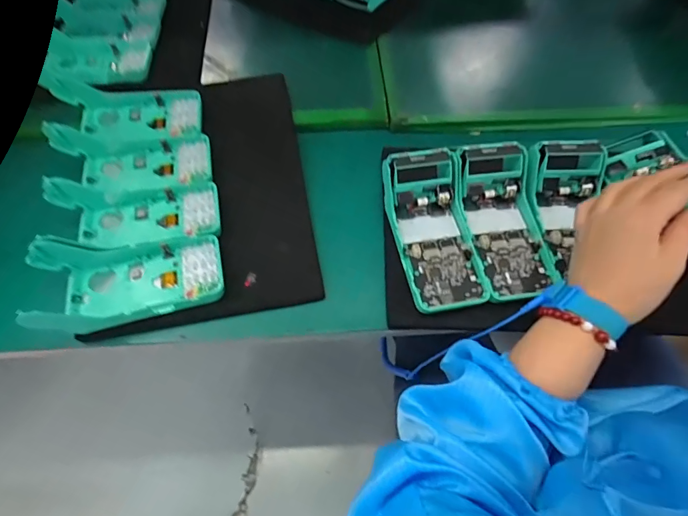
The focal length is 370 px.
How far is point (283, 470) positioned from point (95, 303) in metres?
0.77

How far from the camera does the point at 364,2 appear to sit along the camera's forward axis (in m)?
0.61

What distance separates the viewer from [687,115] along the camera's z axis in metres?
0.53

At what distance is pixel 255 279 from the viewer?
0.40 meters

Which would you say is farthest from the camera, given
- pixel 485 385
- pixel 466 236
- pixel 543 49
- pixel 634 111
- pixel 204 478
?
pixel 204 478

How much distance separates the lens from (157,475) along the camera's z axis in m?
0.95

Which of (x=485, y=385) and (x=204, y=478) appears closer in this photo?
(x=485, y=385)

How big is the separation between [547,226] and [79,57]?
686 mm

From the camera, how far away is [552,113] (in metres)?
0.52

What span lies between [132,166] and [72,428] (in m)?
0.81

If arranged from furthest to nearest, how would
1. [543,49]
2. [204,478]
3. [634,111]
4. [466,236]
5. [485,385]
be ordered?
[204,478] → [543,49] → [634,111] → [466,236] → [485,385]

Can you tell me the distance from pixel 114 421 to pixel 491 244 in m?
1.01

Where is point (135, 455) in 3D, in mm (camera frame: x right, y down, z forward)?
(-528, 499, 948)

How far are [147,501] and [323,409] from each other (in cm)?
47.9

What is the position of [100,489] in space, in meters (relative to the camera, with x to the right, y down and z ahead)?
(-0.595, 0.564, 0.914)

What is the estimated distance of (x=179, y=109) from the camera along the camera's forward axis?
49.0cm

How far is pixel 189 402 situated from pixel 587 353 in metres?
0.96

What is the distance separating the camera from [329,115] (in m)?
0.52

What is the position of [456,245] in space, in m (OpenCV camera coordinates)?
(0.122, -0.014, 0.406)

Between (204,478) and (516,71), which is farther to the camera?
(204,478)

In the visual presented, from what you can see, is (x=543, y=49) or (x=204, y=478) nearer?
(x=543, y=49)

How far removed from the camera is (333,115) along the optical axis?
1.687 feet

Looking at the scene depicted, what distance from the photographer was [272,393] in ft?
3.28
